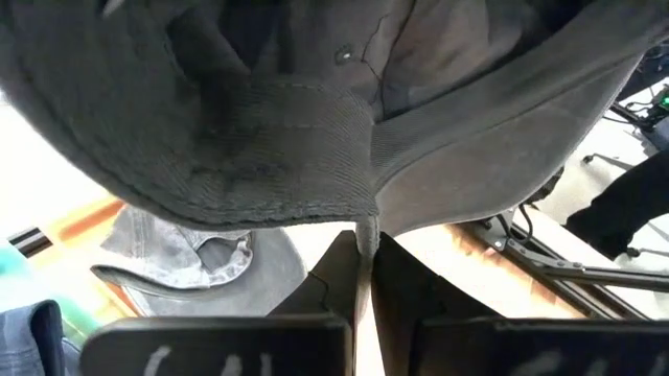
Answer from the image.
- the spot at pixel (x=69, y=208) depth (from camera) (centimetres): 36.7
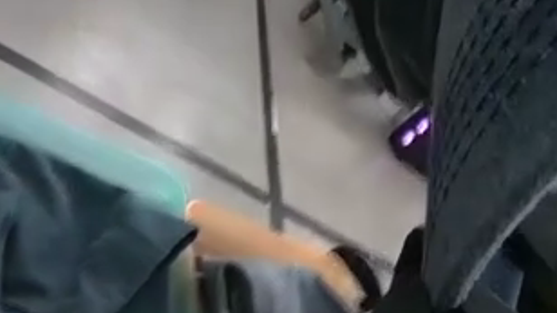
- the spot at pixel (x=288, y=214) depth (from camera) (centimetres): 233.9
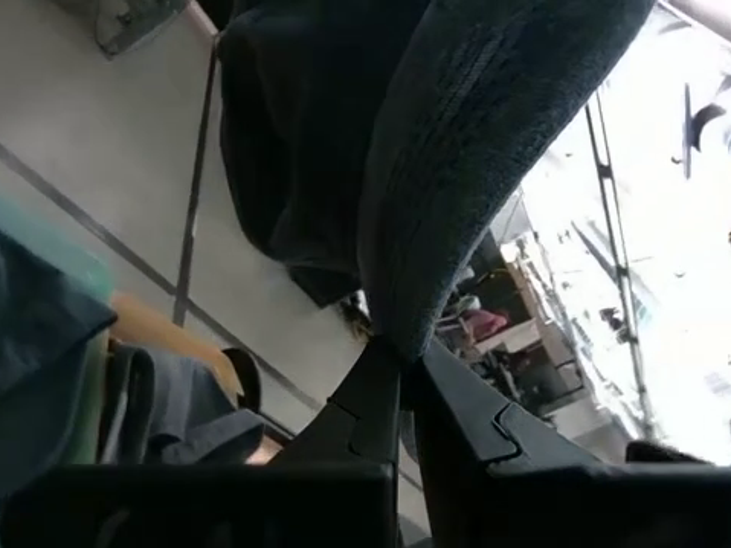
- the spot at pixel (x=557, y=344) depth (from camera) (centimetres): 438.8
